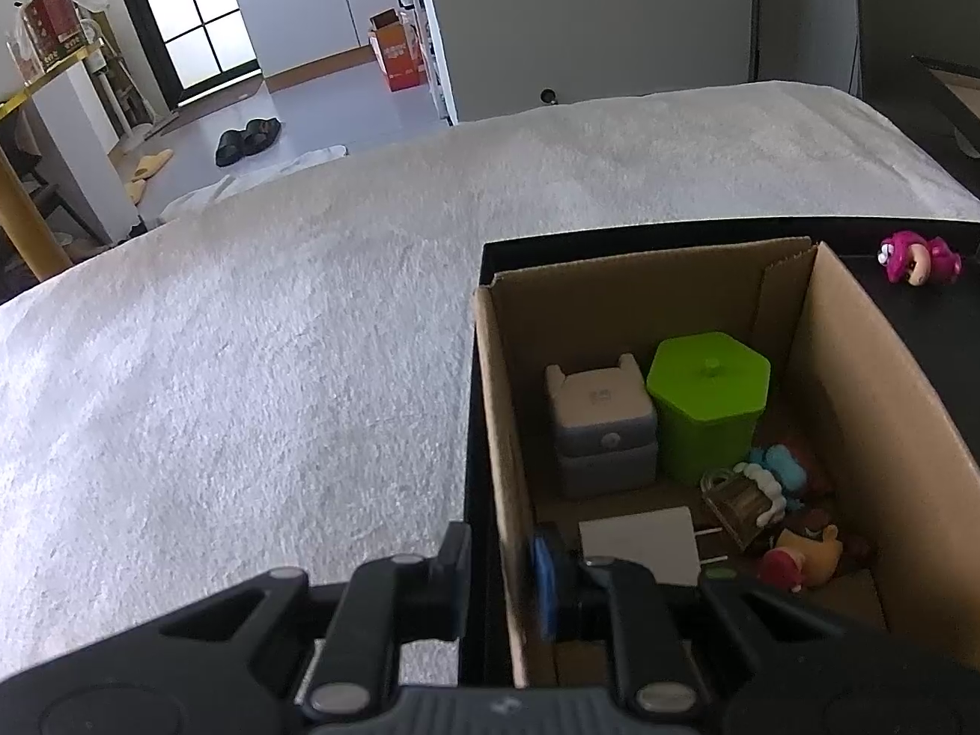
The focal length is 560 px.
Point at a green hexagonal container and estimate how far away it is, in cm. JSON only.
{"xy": [708, 384], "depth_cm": 21.0}
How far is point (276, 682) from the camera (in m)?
0.069
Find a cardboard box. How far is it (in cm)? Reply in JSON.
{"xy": [397, 56], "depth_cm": 165.5}
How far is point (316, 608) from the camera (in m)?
0.085
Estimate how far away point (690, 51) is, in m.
1.266
